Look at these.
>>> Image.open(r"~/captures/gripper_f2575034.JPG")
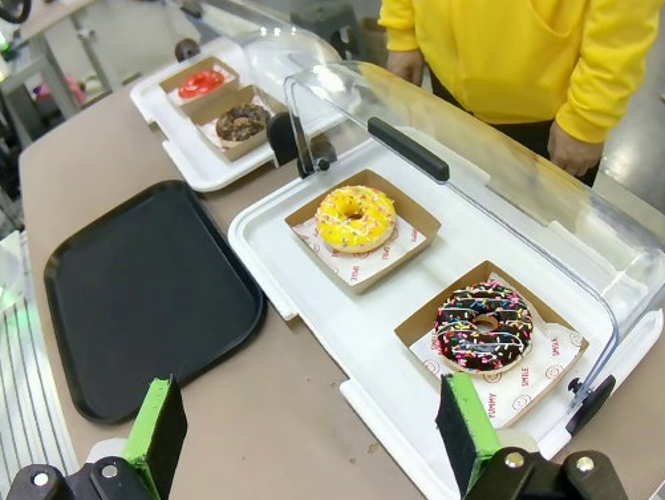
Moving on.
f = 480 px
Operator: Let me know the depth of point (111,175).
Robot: 34.8 inches from the camera.
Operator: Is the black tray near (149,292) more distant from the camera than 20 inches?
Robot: Yes
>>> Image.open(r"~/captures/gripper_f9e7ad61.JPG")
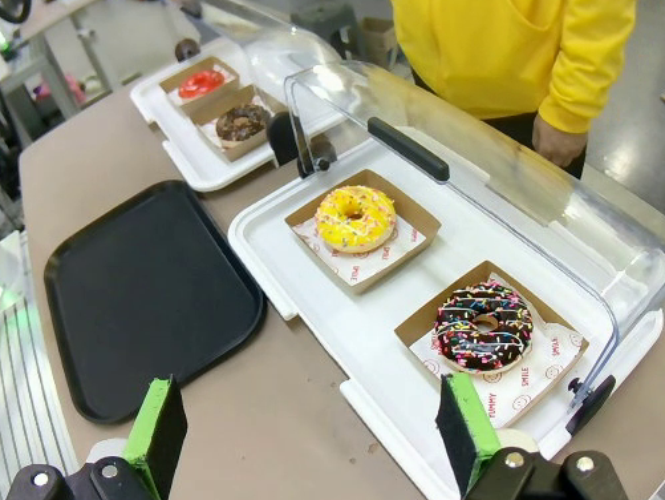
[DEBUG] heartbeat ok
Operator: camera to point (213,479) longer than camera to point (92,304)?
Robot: No
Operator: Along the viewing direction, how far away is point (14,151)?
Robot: Looks like 73.4 inches.
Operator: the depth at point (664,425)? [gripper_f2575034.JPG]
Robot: The depth is 14.4 inches.
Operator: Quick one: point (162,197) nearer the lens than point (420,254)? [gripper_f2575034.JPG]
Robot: No
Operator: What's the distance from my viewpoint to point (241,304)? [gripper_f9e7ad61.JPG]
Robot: It's about 23.8 inches away.
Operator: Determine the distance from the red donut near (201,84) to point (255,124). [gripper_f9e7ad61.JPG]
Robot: That's roughly 8.8 inches.
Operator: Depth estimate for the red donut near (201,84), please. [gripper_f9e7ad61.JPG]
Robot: The red donut near (201,84) sits about 37.1 inches away.
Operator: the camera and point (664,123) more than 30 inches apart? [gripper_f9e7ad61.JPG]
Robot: Yes
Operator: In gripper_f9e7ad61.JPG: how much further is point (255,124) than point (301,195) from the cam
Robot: 5.5 inches more distance.
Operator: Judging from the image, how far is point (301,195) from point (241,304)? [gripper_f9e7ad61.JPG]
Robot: approx 6.9 inches
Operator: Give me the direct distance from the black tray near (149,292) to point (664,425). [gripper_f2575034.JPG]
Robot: Around 26.1 inches, point to point.
